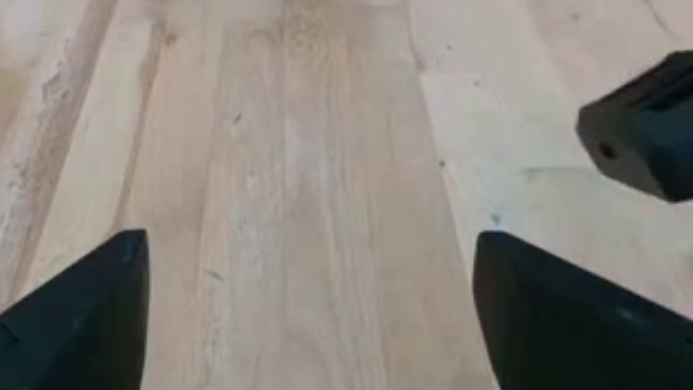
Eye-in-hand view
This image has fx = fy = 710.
Prompt: Is the spot at (551, 101) in front of the spot at (273, 377), as seen from the camera?
Response: No.

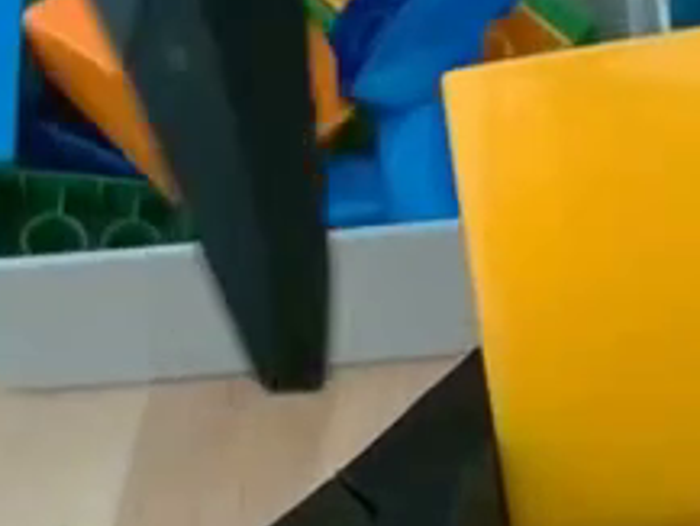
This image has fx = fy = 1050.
Prompt: Is the spot at (550, 327) in front of the spot at (230, 340), as seen from the camera?
Response: Yes.

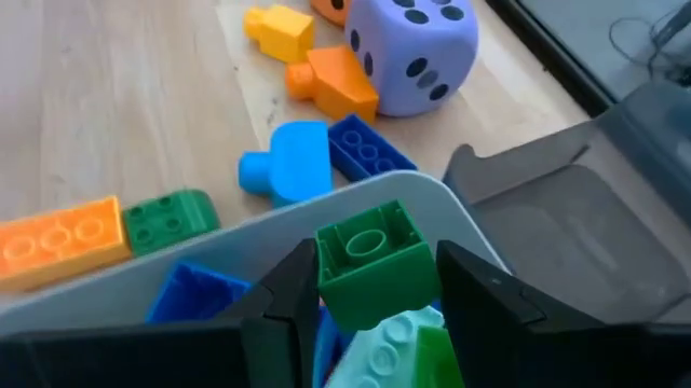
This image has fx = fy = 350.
Prompt: Is the spot at (464, 183) in front of the spot at (317, 88), as seen from the camera?
Response: Yes.

